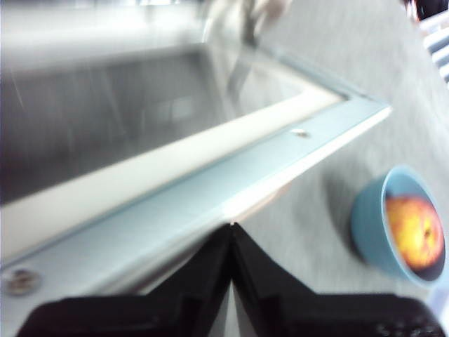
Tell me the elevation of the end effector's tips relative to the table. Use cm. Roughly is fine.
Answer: The drop is 12 cm.
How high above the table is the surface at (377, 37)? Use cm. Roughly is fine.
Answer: Its height is 0 cm.
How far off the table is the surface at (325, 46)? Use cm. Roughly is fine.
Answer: It's 0 cm up.
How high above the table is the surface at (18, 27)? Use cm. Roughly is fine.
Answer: It's 2 cm up.
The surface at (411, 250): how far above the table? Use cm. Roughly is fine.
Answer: Its height is 3 cm.
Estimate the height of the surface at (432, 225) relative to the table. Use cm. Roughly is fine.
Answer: Its height is 5 cm.
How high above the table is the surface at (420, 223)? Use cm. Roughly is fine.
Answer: Its height is 4 cm.
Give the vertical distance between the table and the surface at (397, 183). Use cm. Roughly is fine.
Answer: It's 3 cm up.
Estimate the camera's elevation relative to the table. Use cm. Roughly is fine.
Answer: The camera is at 23 cm.
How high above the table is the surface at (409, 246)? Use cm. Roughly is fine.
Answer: It's 3 cm up.
